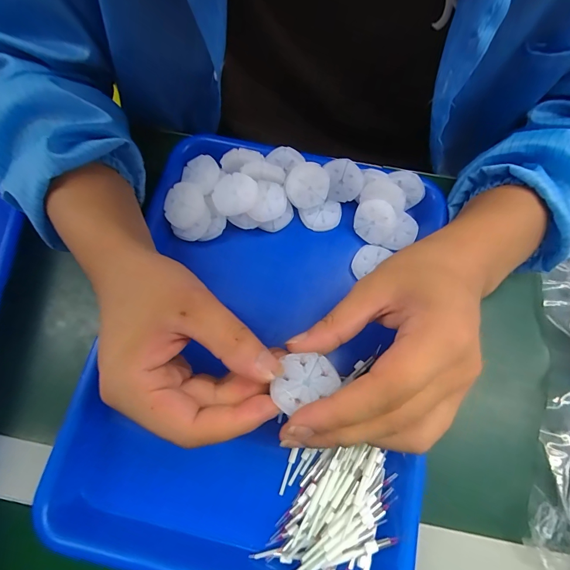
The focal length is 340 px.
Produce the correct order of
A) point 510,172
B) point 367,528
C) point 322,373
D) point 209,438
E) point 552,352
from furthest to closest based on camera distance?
point 552,352 → point 510,172 → point 367,528 → point 322,373 → point 209,438

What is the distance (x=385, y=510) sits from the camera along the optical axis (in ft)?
0.759

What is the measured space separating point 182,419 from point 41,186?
18.0 centimetres

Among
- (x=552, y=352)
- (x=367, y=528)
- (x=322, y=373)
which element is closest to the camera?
(x=322, y=373)

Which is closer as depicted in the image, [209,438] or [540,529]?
[209,438]

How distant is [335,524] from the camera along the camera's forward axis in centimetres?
22.8

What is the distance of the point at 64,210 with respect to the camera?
9.01 inches

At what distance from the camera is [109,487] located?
242 millimetres

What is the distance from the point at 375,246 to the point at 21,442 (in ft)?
1.063

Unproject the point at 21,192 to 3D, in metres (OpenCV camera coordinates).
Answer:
(-0.176, -0.062, 0.229)

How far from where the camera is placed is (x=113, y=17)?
0.238 m

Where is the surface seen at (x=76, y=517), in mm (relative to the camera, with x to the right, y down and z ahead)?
(-138, 154, 227)

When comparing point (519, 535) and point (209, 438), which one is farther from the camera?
point (519, 535)

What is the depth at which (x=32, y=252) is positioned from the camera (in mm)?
297

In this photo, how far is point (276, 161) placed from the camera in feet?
1.003

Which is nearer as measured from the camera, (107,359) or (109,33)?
(107,359)

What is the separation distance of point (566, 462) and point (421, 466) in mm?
115

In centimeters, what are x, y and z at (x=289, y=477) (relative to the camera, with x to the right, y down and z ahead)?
(0.3, 14.0, 24.9)

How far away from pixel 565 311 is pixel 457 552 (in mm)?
208

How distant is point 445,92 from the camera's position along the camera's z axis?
0.254 metres

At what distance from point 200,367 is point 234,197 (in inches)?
5.56

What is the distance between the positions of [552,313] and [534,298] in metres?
0.018

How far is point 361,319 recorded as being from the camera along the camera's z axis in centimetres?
19.9
